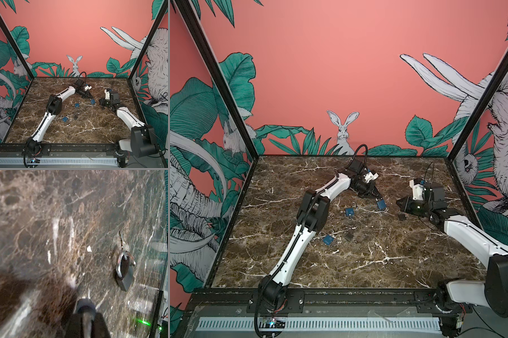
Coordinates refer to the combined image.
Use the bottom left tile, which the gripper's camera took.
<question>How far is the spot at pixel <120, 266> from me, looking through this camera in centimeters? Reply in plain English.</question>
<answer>From where the picture was taken, the spot at pixel <120, 266> is about 22 cm away.</answer>
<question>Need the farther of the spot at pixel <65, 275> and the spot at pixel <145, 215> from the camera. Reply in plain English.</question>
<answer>Of the spot at pixel <65, 275> and the spot at pixel <145, 215>, the more distant from the viewpoint is the spot at pixel <145, 215>.</answer>
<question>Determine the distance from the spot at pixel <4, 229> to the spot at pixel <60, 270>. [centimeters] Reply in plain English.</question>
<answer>The Euclidean distance from the spot at pixel <4, 229> to the spot at pixel <60, 270> measures 5 cm.</answer>
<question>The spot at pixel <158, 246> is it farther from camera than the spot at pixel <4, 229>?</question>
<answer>yep</answer>
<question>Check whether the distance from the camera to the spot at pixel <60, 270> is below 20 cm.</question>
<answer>yep</answer>
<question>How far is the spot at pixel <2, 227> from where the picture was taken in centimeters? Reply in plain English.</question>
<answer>Seen from the camera, the spot at pixel <2, 227> lies at a depth of 8 cm.</answer>
